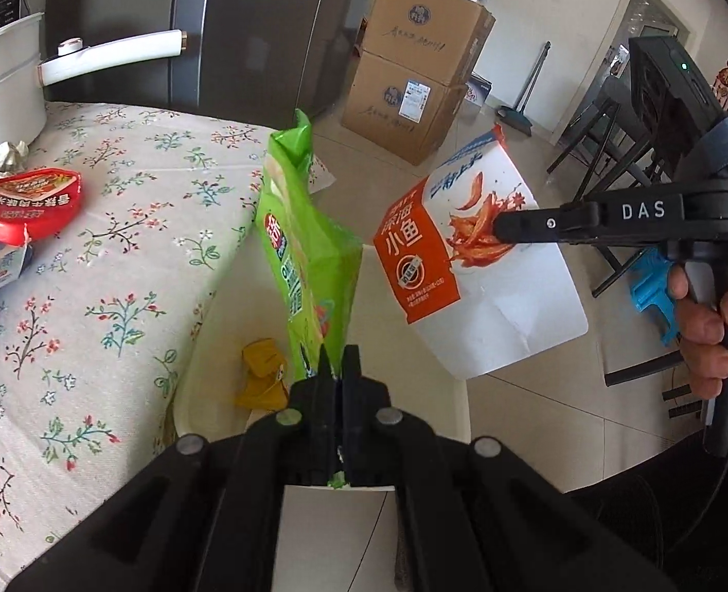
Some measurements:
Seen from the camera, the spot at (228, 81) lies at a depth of 41 cm.
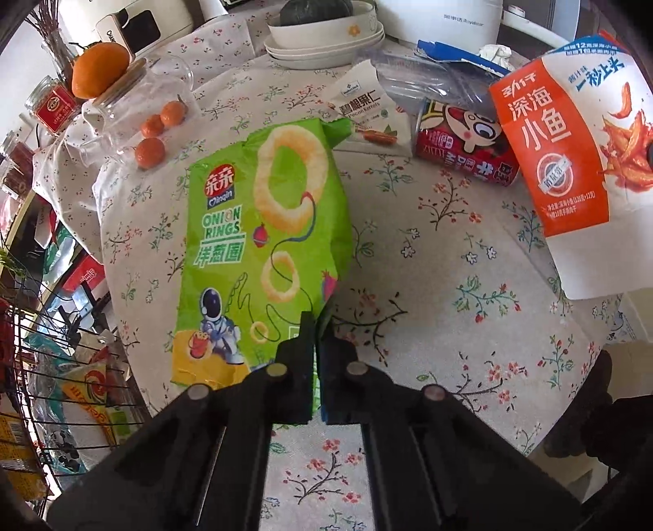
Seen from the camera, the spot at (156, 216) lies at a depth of 22 cm.
